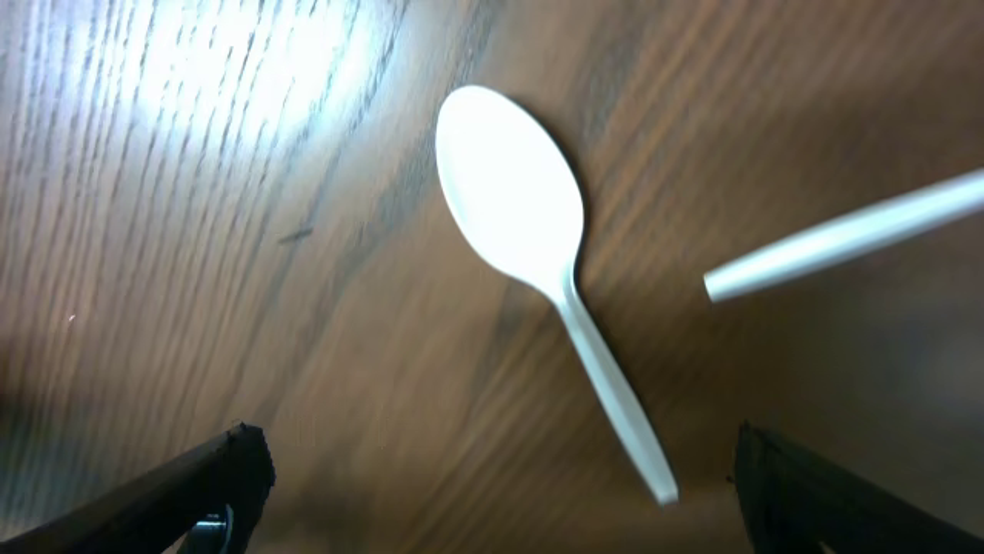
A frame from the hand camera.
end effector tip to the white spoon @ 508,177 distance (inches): 4
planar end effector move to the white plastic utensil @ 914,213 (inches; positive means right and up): [5, 1]
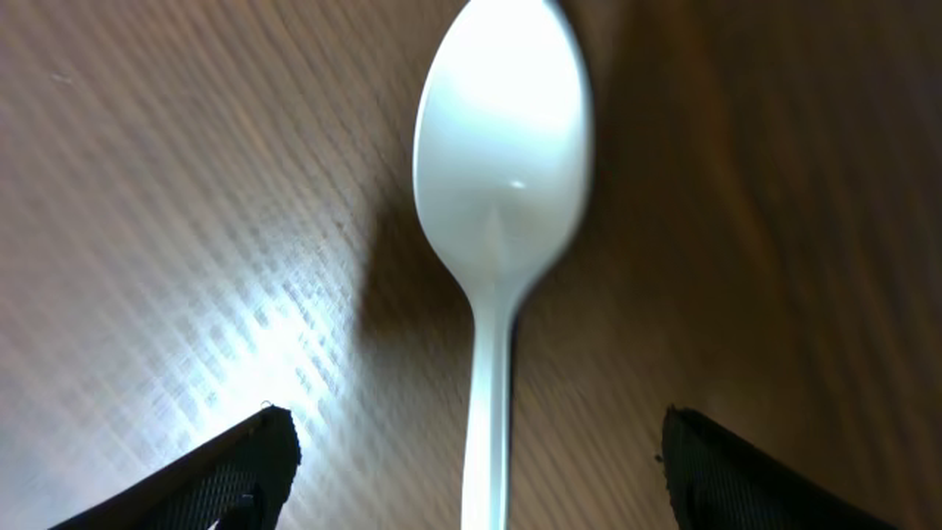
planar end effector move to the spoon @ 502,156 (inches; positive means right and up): [0, 2]
